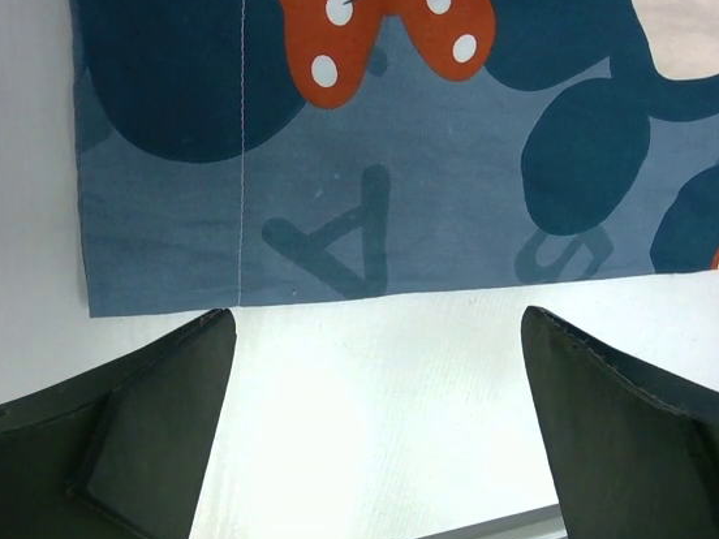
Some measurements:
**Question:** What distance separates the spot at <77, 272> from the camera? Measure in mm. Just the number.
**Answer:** 167

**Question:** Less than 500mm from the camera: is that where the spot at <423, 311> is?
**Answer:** yes

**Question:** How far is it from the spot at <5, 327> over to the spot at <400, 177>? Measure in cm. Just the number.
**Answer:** 14.4

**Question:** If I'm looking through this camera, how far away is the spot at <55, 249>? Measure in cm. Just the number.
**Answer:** 16.1

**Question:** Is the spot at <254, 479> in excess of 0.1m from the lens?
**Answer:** yes

